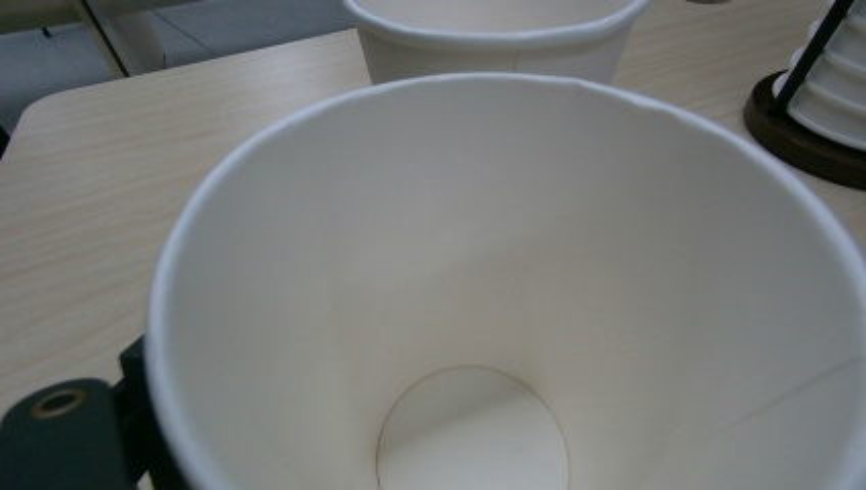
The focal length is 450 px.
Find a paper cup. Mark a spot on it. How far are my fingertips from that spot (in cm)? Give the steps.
Where the fingertips would meet: pixel (470, 274), depth ≈ 11.4 cm
Paper cup: pixel (560, 37), depth ≈ 9.6 cm
Ahead = object depth − fingertip depth = 9.6 − 11.4 = -1.8 cm
Right of the fingertips ≈ 1.8 cm
Down from the fingertips ≈ -5.3 cm
Straight-line distance = √(ahead² + right² + down²) = √((-1.8)² + 1.8² + (-5.3)²) = 5.9 cm
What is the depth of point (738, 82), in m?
0.287
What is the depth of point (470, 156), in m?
0.100
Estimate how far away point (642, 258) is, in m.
0.095
